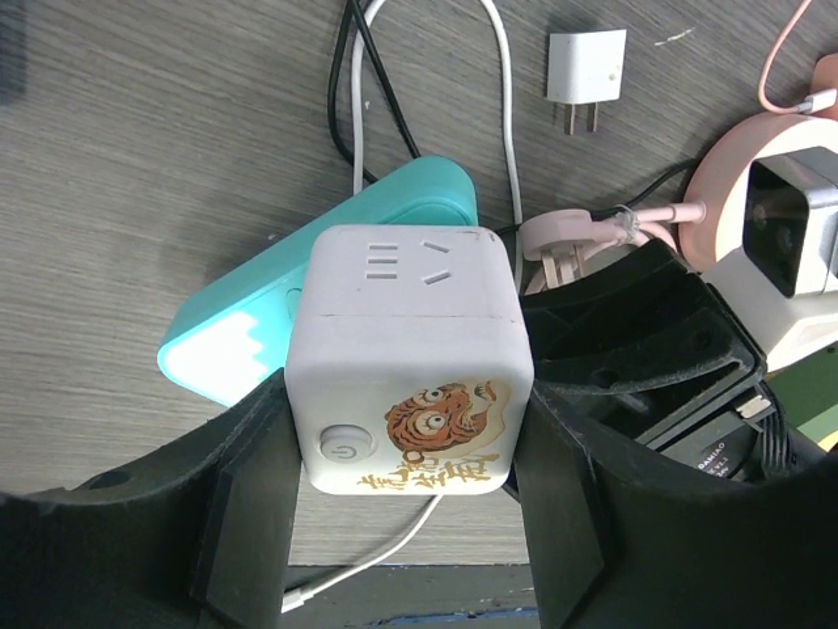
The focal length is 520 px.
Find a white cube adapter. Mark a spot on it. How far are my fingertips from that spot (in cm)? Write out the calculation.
Where the fingertips would meet: pixel (408, 380), depth ≈ 14.9 cm
White cube adapter: pixel (409, 370), depth ≈ 11.0 cm
Forward = object depth − fingertip depth = 11.0 − 14.9 = -3.9 cm
Right of the fingertips ≈ 0.1 cm
Down from the fingertips ≈ -0.7 cm
Total distance = √(forward² + right² + down²) = √((-3.9)² + 0.1² + (-0.7)²) = 4.0 cm
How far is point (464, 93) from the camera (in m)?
0.235
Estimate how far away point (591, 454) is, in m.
0.084
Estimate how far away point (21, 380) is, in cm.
23.1
